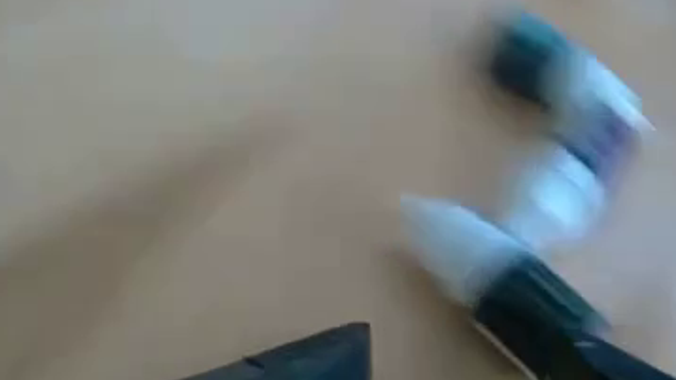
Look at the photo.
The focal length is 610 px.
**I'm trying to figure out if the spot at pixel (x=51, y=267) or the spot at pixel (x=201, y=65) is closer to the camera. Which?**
the spot at pixel (x=51, y=267)

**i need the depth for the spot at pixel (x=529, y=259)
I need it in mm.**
114 mm

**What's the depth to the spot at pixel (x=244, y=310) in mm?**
120 mm

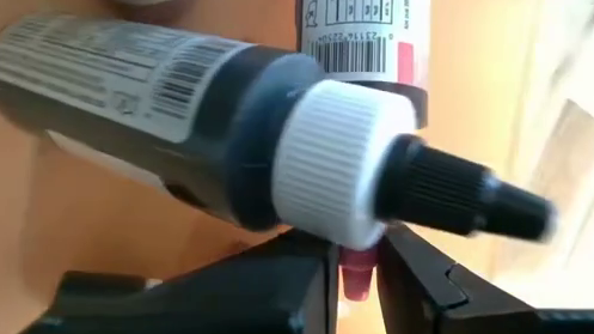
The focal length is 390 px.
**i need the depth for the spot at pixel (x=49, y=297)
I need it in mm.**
126 mm

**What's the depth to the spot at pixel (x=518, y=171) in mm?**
174 mm

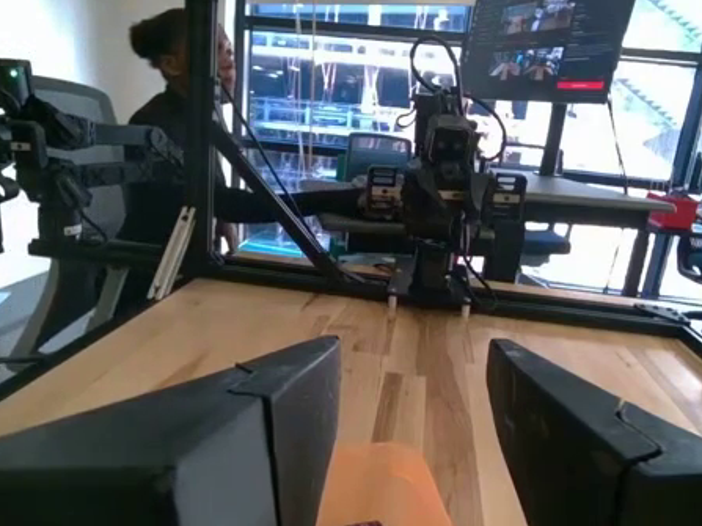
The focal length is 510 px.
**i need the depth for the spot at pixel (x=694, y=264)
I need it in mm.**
2961 mm

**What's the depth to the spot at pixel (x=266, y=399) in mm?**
69 mm

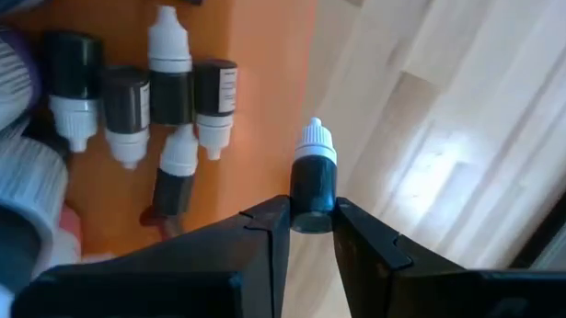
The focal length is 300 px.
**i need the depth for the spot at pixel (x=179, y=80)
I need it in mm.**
121 mm

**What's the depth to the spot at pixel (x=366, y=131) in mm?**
188 mm

